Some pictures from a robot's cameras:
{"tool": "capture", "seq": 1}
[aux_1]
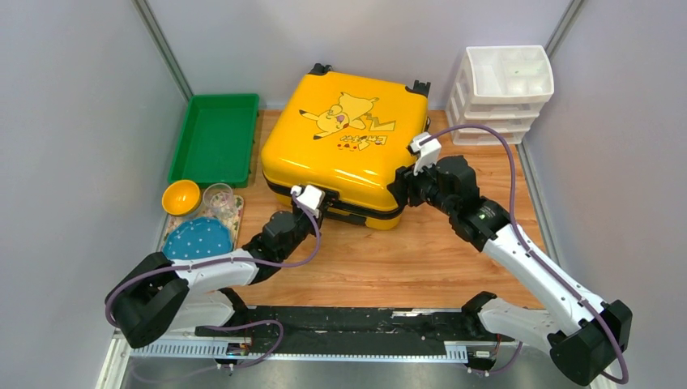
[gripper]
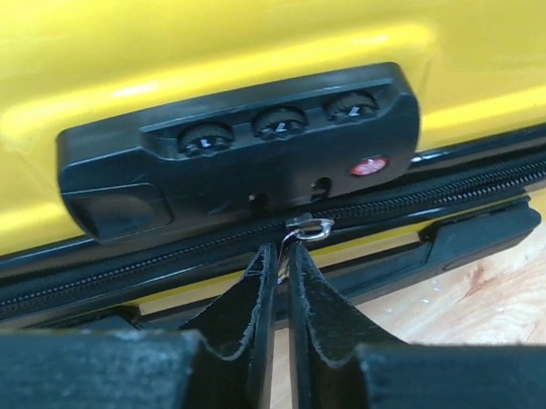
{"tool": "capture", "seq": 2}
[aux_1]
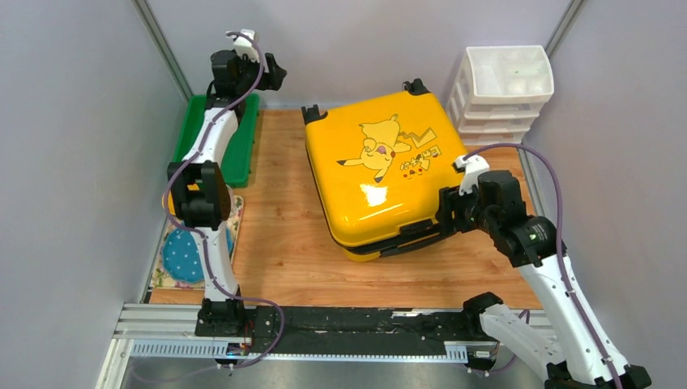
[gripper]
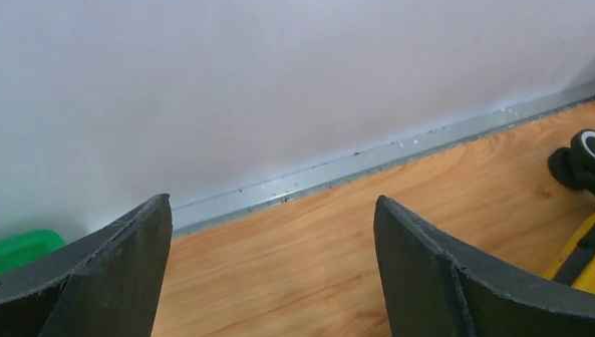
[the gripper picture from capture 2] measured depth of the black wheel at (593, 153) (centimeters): 48.0
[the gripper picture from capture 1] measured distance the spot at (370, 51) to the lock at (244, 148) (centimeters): 3.5
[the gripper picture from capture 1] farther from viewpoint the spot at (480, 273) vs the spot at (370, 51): spot at (480, 273)
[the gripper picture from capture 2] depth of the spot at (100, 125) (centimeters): 27.4
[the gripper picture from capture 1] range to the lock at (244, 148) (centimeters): 9.1
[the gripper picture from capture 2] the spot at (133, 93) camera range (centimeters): 26.2
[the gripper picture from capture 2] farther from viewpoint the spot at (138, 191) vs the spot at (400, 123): spot at (400, 123)
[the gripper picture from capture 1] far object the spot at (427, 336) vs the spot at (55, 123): spot at (427, 336)
